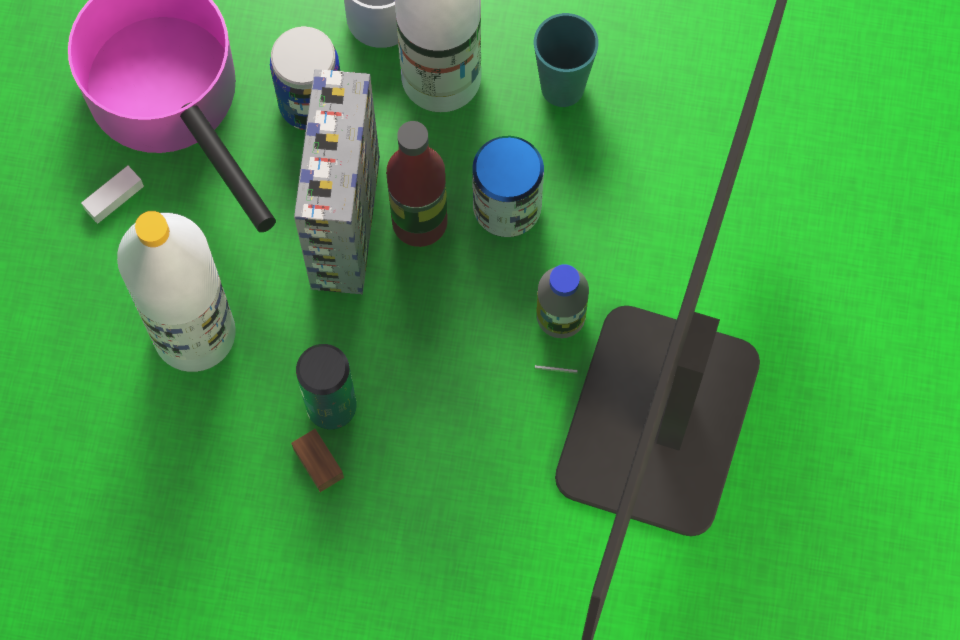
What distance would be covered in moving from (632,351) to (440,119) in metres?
0.34

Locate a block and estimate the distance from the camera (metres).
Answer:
[112, 194], 2.348 metres

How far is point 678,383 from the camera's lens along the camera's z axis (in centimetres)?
206.1

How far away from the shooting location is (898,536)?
88.44 inches

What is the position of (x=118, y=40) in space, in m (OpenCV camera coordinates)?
(-0.400, -0.309, 2.424)

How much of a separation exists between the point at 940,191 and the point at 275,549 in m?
0.81

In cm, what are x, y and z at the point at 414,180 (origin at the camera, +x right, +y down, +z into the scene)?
(-6.6, -14.0, 219.7)

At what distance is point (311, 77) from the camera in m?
2.28

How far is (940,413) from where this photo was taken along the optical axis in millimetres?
2288

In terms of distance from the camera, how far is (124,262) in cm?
208.2

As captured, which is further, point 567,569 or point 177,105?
point 177,105

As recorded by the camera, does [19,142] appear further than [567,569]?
Yes

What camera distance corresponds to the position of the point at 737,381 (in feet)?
7.51

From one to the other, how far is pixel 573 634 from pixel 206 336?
0.48m

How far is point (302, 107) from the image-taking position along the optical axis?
2329 millimetres

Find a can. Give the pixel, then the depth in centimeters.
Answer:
(326,386), 216.0 centimeters

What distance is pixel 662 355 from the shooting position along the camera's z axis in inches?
90.51

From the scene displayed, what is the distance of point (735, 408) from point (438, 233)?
0.36 m
